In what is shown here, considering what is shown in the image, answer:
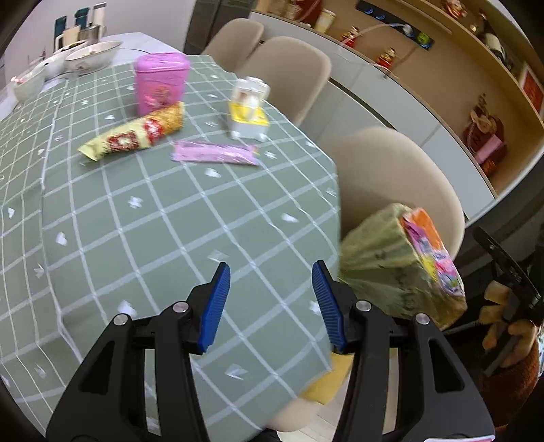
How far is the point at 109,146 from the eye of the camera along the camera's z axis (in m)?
0.18

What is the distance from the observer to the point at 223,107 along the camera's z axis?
1.099 feet

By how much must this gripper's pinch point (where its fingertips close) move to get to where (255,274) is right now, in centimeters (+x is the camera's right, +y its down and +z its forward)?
(-1.3, 2.0, 6.5)

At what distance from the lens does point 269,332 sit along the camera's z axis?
0.555 ft

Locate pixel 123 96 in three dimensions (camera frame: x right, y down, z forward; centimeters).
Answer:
(-27.3, -22.4, 26.8)

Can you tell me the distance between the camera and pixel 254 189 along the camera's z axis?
0.26m

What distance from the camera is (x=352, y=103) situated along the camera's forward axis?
819 mm

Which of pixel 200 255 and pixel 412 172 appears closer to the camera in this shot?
pixel 200 255

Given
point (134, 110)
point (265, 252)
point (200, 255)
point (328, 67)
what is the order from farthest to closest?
point (328, 67), point (134, 110), point (265, 252), point (200, 255)

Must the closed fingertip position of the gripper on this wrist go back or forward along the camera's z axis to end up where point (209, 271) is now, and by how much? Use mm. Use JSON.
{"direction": "forward", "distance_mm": 52}

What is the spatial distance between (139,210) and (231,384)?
18.8cm

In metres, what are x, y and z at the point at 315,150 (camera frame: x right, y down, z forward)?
(0.080, -0.119, 0.355)

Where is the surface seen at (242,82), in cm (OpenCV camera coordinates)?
(-4.1, -20.4, 26.9)

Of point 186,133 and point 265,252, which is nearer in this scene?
point 265,252

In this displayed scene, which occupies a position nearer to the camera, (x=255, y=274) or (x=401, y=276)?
(x=255, y=274)

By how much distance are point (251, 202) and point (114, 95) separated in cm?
35.0

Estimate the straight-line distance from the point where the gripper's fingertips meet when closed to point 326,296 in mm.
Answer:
49

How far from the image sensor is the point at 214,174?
24.5 centimetres

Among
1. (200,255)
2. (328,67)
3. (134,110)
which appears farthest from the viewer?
(328,67)

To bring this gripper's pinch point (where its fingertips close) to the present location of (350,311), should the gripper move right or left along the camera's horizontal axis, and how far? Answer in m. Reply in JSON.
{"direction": "right", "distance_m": 0.033}

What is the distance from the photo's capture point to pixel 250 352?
155 millimetres

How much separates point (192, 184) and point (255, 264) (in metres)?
0.12

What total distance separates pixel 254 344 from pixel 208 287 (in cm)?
10.5

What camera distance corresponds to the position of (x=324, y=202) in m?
0.29

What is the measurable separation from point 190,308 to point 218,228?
0.14 m

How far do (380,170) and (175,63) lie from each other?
1.240ft

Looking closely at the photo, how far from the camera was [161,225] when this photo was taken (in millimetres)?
188
